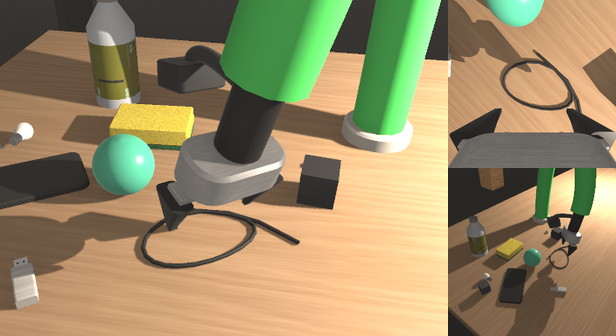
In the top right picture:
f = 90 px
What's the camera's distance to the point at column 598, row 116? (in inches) 5.6 in
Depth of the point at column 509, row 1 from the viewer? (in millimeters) 82 mm
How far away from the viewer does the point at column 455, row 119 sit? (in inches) 7.4 in
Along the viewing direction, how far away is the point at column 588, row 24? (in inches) 4.8 in
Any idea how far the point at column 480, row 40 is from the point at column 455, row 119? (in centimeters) 15.9 cm
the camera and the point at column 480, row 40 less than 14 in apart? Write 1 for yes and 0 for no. 1
